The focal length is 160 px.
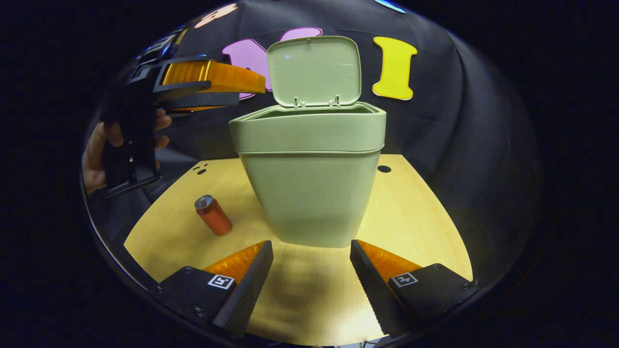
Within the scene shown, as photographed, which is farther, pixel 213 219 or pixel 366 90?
pixel 366 90

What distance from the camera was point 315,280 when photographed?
242 mm

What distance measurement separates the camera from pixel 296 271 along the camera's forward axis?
0.867ft

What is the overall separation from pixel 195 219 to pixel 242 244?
0.23 m

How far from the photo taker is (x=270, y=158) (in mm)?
181

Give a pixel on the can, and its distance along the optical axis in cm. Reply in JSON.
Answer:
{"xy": [213, 215], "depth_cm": 30.8}

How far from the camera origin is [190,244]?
0.31 metres

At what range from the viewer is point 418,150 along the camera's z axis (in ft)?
1.89

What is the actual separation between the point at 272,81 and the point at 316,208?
31.5cm

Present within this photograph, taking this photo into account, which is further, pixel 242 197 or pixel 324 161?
pixel 242 197

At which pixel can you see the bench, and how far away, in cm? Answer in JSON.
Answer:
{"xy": [416, 217], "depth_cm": 33.3}

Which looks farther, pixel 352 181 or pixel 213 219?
pixel 213 219

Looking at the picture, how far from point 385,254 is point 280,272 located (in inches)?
9.85

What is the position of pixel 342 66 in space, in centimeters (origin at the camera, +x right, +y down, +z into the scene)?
(6.6, -26.1, 23.2)

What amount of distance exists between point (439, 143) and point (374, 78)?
460mm

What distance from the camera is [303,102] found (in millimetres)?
300

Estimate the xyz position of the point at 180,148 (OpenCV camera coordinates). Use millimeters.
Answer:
(-770, -207, 655)

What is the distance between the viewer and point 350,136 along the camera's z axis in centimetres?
14.6

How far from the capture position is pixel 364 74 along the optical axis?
366 mm
